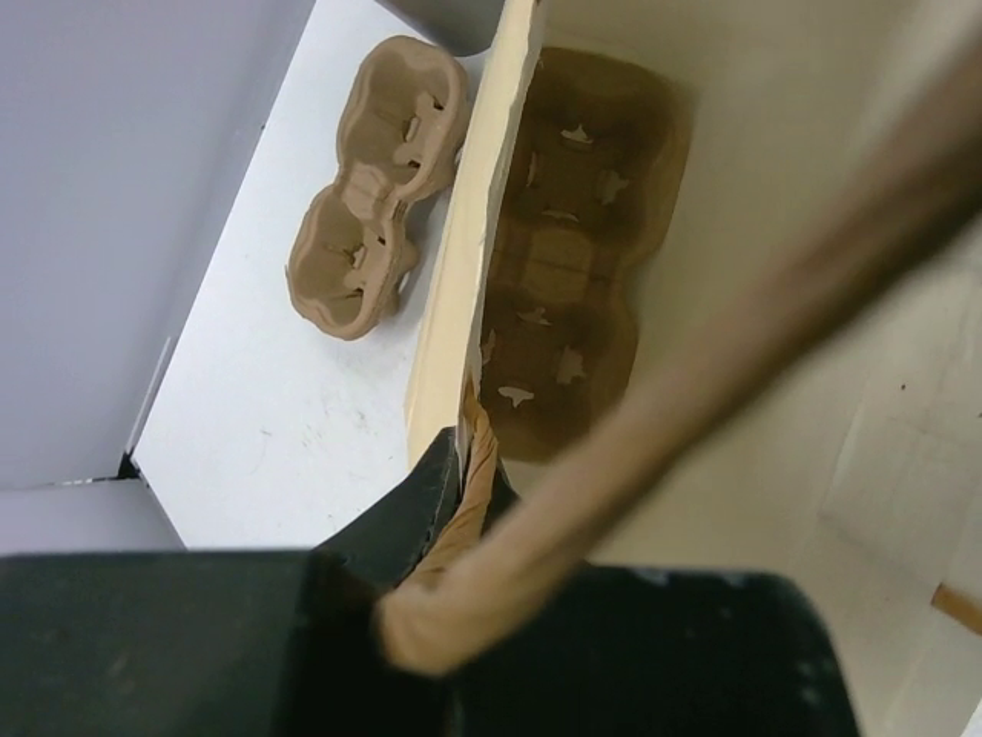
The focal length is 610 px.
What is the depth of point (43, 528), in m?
0.663
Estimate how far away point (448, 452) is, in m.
0.123
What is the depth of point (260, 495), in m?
0.585
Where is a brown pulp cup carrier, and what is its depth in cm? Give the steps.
Location: (404, 118)
Endpoints: (328, 332), (433, 48)
Apparent span = sqrt((433 - 328)^2 + (332 - 48)^2) = 303 px
Physical span ≈ 20.9 cm
Distance = focal length * physical span / apparent span = 610 * 20.9 / 303 = 42.1 cm
